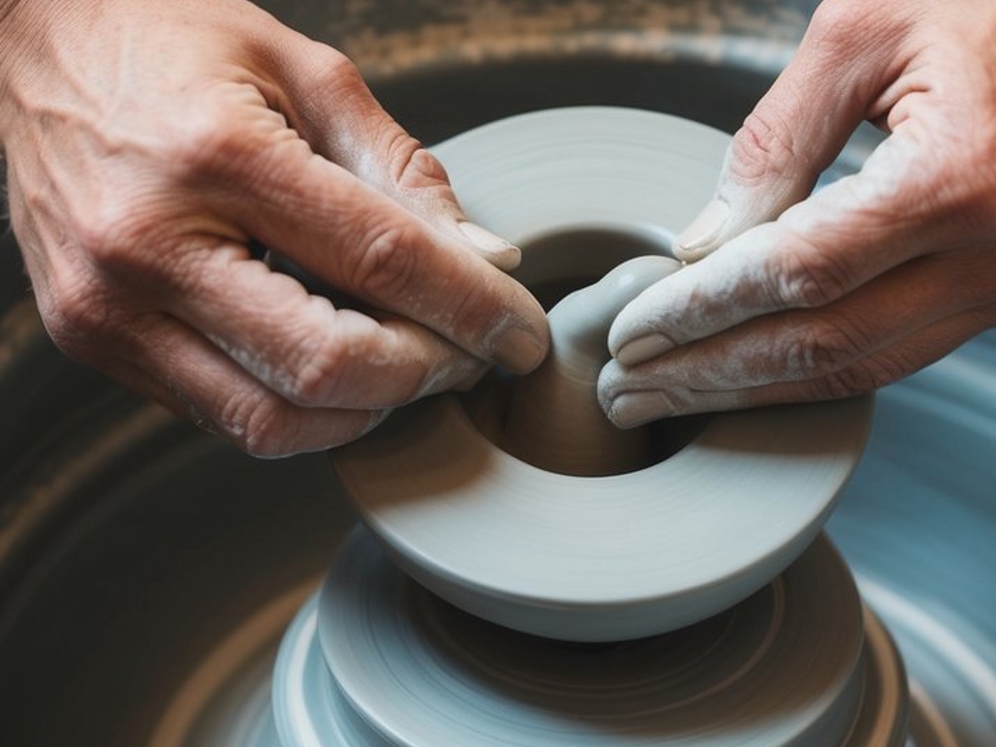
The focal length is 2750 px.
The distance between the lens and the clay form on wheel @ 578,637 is 0.591m.
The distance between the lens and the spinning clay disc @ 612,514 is 0.596m.
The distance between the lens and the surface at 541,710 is 0.613m.
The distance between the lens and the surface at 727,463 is 0.606m.
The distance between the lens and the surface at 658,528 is 0.593m.
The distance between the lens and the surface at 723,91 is 0.777m.
